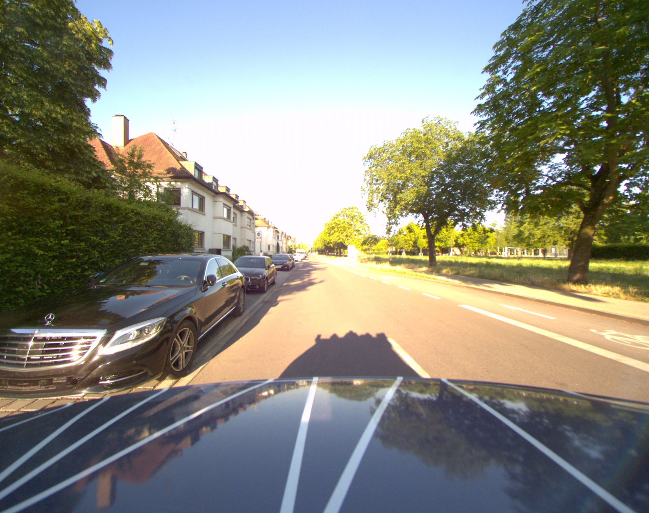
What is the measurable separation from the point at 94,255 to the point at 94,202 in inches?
58.4

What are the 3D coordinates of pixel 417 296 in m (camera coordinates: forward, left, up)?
(8.92, -3.26, -1.40)

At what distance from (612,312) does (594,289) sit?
2.96m

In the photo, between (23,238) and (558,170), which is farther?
(558,170)

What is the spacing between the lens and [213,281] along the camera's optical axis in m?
5.35

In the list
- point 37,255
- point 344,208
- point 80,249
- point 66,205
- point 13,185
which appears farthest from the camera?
point 344,208

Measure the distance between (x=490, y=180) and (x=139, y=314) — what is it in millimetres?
14015

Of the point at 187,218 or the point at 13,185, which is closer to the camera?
the point at 13,185

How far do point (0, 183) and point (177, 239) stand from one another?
618cm

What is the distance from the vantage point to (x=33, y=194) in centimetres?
492

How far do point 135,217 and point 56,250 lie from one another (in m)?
2.85

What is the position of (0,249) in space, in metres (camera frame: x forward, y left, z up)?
(4.38, 5.98, 0.12)

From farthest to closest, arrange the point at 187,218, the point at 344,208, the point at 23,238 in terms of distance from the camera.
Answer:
the point at 344,208 → the point at 187,218 → the point at 23,238

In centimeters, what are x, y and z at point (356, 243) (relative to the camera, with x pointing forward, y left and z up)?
(4869, -625, 255)

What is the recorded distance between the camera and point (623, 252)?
1305 inches

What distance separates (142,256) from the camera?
8.37 m

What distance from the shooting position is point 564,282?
9.58 metres

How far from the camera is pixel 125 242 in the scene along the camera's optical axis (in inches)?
297

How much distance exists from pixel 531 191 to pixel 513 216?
3.90 feet

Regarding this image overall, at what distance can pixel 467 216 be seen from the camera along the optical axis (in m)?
16.2

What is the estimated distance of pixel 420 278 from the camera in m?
13.5

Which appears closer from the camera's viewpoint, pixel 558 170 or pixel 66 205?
pixel 66 205

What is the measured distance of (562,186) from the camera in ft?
35.8
